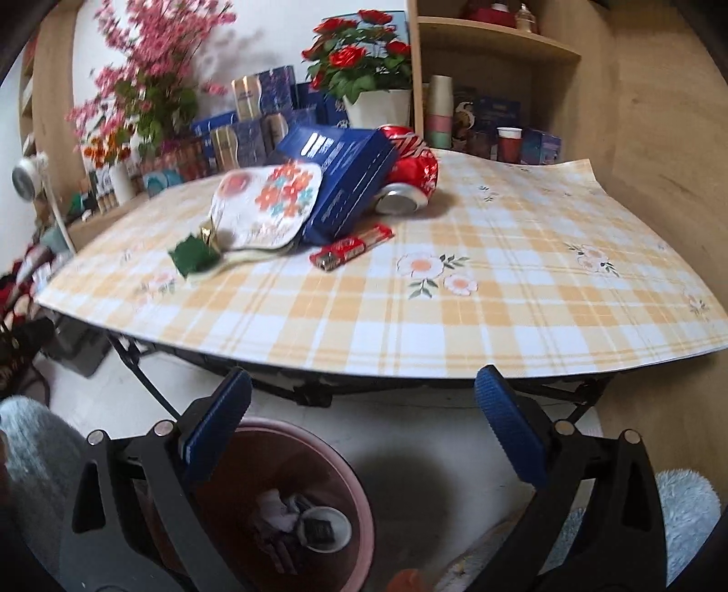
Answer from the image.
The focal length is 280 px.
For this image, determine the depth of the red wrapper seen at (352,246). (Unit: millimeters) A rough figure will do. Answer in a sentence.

The picture puts the red wrapper seen at (352,246) at a depth of 246 mm.

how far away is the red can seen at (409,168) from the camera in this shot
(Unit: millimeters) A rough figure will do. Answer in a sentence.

Relative to the camera, the red can seen at (409,168) sits at a depth of 289 mm.

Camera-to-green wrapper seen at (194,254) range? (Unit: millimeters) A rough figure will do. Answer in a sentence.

The camera sees the green wrapper seen at (194,254) at a depth of 237 mm.

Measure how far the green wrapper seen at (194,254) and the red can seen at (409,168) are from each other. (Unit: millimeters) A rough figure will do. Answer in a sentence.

The segment joining the green wrapper seen at (194,254) and the red can seen at (409,168) has a length of 246 mm.

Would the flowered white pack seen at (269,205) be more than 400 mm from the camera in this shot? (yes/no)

No

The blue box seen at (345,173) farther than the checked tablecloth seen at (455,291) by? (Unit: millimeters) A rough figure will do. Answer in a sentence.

The distance from the camera to the blue box seen at (345,173) minus the distance to the checked tablecloth seen at (455,291) comes out to 33 mm.

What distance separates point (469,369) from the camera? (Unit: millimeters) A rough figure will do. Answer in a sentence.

In this image, the depth of point (469,369) is roughly 147 mm.

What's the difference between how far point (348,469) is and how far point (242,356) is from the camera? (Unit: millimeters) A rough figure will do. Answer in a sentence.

Compared with point (242,356), point (348,469) is farther from the lens by 73 mm.

